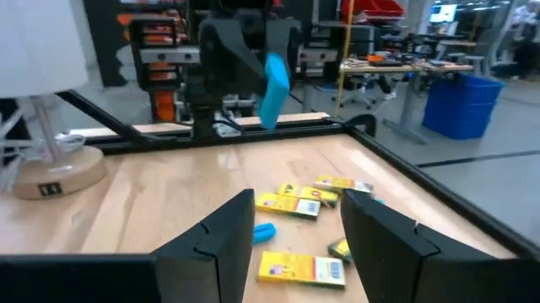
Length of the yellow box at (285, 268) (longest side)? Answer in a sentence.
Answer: In real life, the yellow box at (285, 268) is about 9.3 centimeters long.
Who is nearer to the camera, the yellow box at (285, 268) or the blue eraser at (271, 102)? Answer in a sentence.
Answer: Of the yellow box at (285, 268) and the blue eraser at (271, 102), the lower depth value goes to the blue eraser.
